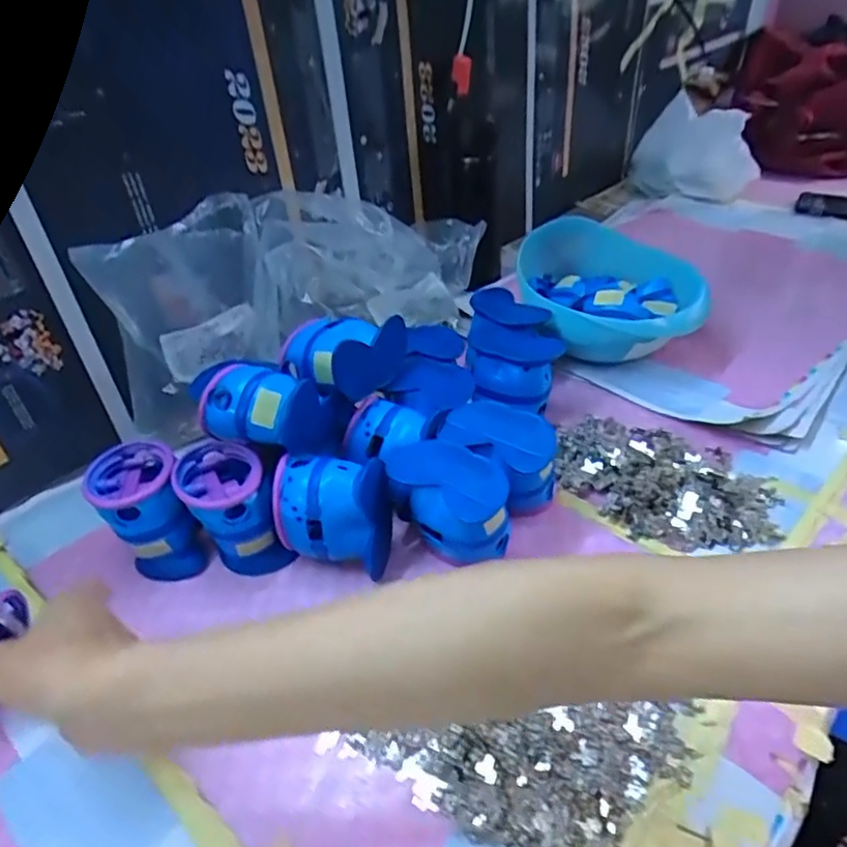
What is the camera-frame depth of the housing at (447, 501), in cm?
49.0
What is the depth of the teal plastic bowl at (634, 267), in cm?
69.8
